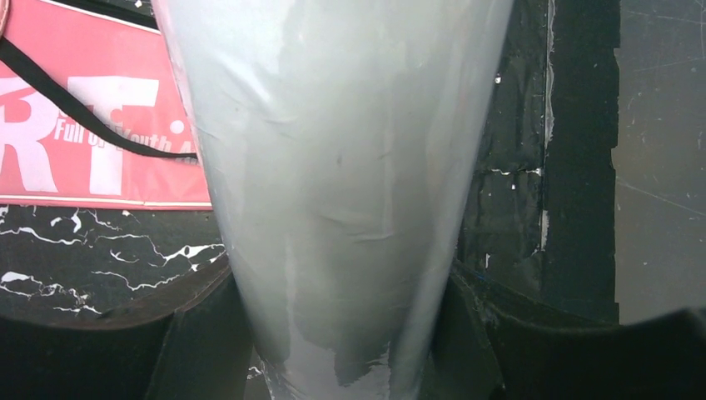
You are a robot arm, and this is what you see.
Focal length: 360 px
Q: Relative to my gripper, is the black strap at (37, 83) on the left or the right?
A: Should be left.
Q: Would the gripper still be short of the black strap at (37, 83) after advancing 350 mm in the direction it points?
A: No
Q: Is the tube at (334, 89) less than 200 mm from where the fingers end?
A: Yes
